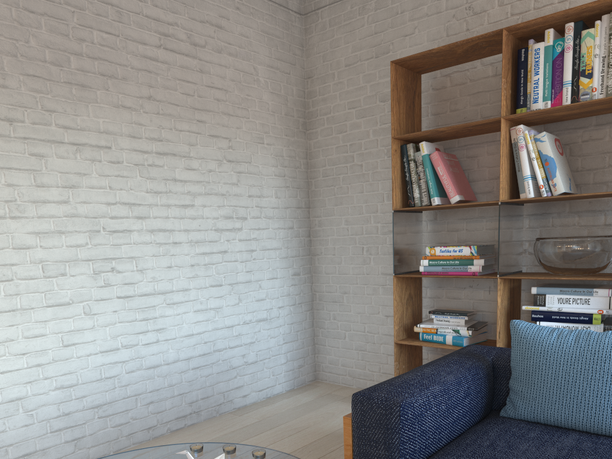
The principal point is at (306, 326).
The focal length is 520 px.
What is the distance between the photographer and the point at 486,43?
280 cm

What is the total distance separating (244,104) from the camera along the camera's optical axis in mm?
3541

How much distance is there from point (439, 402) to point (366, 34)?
9.34 ft

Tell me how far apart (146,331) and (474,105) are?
7.92ft

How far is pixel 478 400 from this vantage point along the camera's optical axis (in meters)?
2.14

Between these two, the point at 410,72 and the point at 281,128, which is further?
the point at 281,128

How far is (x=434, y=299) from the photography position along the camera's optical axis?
3.55m

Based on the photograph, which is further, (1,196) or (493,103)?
(493,103)

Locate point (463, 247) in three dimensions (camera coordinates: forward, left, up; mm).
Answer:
(3005, -908, 455)

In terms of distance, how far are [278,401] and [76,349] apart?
1.53 metres

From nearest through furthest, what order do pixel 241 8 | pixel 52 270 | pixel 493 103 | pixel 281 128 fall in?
1. pixel 52 270
2. pixel 493 103
3. pixel 241 8
4. pixel 281 128

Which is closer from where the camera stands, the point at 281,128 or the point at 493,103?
the point at 493,103

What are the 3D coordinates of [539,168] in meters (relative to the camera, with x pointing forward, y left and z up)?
(2.68, -1.20, 0.81)

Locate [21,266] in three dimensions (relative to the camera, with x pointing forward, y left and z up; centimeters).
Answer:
(255, 139, 30)

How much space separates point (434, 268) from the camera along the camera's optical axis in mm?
3131

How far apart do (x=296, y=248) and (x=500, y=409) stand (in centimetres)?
220

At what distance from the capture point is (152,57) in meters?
2.99

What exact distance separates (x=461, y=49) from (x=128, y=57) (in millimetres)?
1842

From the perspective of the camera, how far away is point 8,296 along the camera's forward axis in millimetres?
2517

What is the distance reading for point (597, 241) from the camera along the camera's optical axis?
2557 millimetres

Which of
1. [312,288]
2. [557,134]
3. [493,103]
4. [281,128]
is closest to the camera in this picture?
[557,134]

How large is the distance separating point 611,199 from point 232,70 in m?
2.44

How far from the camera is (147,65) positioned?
297 cm
